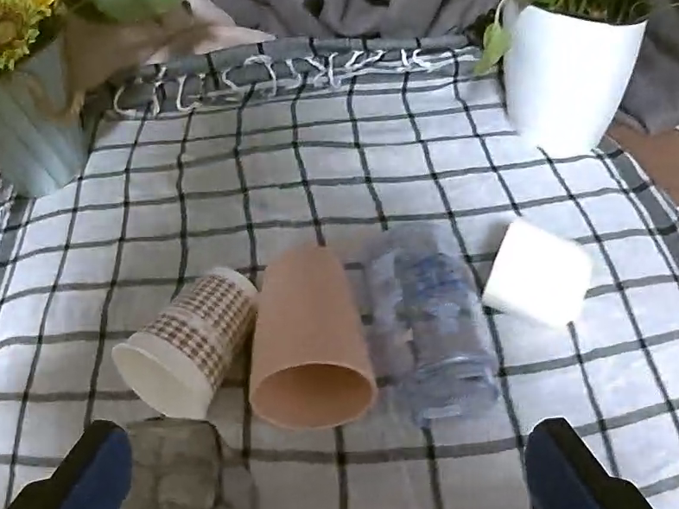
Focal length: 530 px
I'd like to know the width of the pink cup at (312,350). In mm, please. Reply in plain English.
Maybe 67 millimetres.
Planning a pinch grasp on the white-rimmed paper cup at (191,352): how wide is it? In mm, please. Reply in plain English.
58 millimetres
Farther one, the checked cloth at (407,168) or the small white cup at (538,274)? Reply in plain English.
My answer is the checked cloth.
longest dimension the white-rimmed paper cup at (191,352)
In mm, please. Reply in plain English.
Roughly 105 millimetres.
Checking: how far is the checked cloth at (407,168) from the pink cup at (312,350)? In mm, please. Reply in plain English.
Around 259 millimetres.
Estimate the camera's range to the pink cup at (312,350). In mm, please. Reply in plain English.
About 289 millimetres from the camera.
